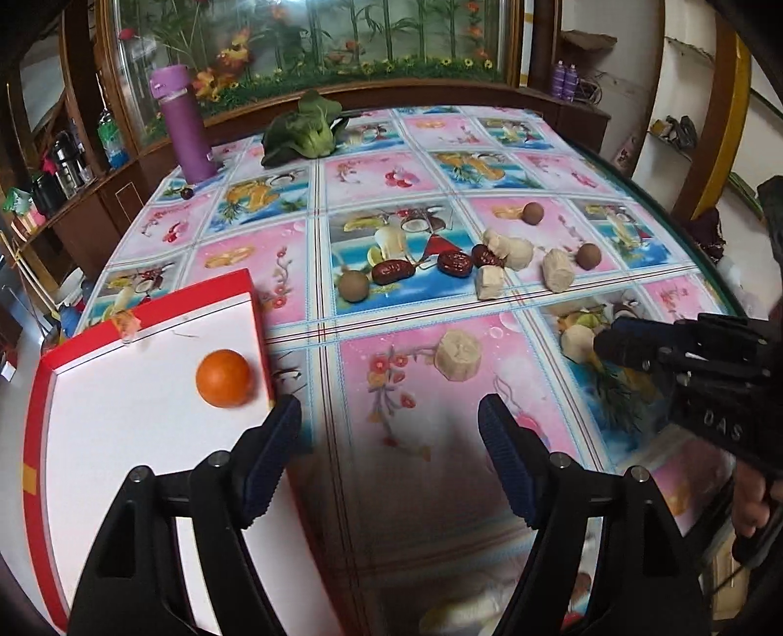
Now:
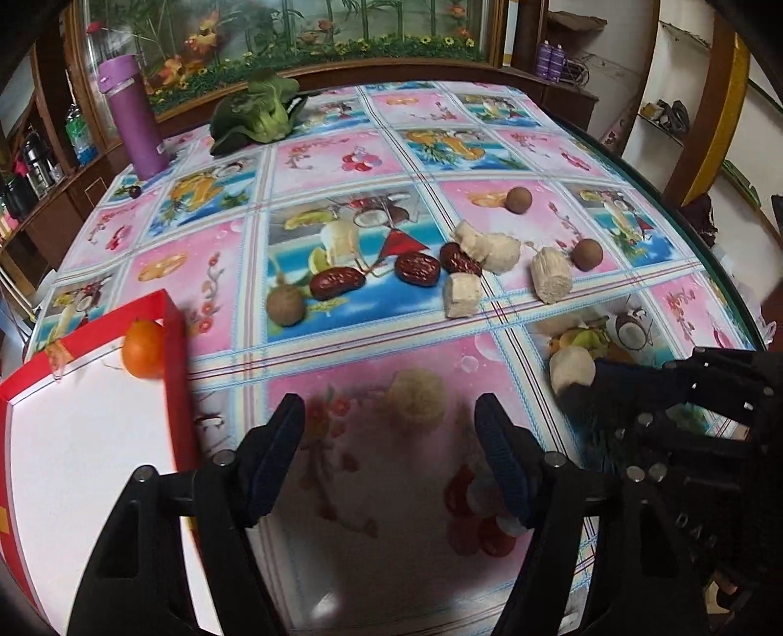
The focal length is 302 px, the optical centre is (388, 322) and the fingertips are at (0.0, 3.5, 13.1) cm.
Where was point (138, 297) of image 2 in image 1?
[213, 277]
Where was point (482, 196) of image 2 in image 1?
[503, 210]
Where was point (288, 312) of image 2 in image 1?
[357, 292]
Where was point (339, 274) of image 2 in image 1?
[396, 264]
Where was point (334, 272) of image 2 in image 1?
[392, 262]
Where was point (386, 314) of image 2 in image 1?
[432, 296]
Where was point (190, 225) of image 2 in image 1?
[253, 224]
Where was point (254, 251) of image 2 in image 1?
[318, 247]
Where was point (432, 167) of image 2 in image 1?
[461, 185]
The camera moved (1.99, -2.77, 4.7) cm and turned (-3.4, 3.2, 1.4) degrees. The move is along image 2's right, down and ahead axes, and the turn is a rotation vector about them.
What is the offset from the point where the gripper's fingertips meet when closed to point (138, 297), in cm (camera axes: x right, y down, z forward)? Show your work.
Same point in image 1: (213, 277)
Lens distortion: too large to triangulate
Depth ≈ 17.9 cm
Right of the camera ≈ -20.0 cm
Down from the camera ≈ -2.0 cm
Offset = (right, down, depth) - fingertips = (-20.0, -2.0, 17.9) - (0.0, 3.5, 13.1) = (-20.0, -5.5, 4.8) cm
Is that point where the fingertips would close? no
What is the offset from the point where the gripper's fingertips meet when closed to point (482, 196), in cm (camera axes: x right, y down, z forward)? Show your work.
Same point in image 1: (503, 210)
Lens distortion: too large to triangulate
Depth ≈ 23.5 cm
Right of the camera ≈ 8.2 cm
Down from the camera ≈ -10.9 cm
Offset = (right, down, depth) - fingertips = (8.2, -10.9, 23.5) - (0.0, 3.5, 13.1) = (8.2, -14.4, 10.4) cm
Is that point where the fingertips would close? no
